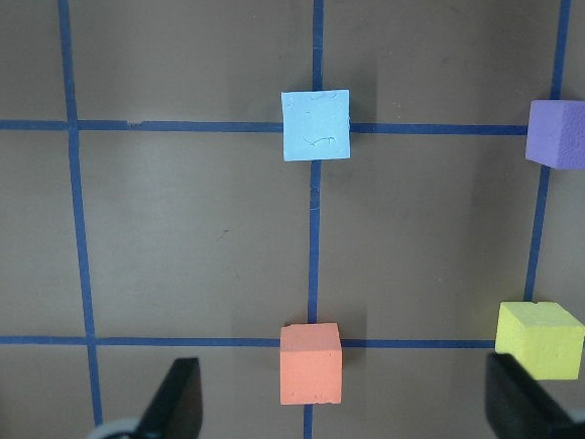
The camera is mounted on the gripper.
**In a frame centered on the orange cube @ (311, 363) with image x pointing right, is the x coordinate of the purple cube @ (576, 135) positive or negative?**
positive

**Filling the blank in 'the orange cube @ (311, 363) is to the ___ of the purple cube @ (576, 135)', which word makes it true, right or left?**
left

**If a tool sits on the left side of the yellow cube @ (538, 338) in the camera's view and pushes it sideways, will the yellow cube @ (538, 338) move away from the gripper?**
yes

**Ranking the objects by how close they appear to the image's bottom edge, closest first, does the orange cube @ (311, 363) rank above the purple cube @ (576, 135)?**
yes

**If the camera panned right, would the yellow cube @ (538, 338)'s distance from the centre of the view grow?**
no

